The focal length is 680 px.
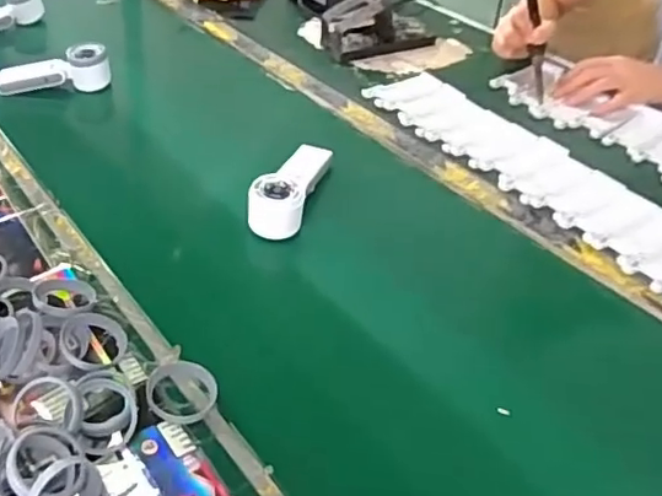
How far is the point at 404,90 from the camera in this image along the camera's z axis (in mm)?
979

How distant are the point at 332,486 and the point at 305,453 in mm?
43

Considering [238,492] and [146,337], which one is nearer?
[238,492]

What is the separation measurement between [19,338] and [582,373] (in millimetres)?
513

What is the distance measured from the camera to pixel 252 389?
78.2 cm

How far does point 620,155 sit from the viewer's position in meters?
0.910

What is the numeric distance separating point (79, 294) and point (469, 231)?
42.9 cm

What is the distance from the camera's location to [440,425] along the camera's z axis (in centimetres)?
70.8

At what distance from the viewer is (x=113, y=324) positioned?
61.2cm

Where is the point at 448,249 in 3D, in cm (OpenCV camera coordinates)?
(11.9, 0.2, 79.6)

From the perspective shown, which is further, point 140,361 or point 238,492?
point 140,361

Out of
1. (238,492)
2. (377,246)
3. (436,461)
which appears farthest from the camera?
(377,246)

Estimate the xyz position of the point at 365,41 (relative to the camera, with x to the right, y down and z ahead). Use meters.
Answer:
(0.043, -0.313, 1.069)

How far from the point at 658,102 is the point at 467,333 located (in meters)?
0.464

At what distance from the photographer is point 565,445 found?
0.671 metres

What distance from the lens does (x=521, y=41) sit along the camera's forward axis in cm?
99.1

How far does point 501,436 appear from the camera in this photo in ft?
2.252

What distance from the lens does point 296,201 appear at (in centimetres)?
74.0

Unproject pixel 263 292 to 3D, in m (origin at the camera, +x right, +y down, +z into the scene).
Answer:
(-0.081, 0.051, 0.787)

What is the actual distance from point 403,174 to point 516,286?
18.8 centimetres

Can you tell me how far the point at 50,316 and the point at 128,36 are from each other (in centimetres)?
89.4

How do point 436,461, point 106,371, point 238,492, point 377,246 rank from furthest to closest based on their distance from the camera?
1. point 377,246
2. point 436,461
3. point 106,371
4. point 238,492
